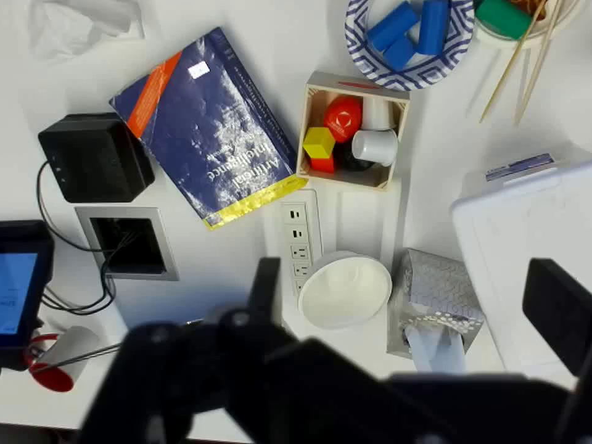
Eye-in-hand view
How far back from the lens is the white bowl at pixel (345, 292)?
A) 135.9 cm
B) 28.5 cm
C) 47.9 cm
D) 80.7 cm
D)
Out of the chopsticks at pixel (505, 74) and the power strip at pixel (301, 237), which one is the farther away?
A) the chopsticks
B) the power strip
B)
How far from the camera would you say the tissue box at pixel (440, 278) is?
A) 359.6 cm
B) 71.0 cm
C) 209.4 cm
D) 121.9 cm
B)
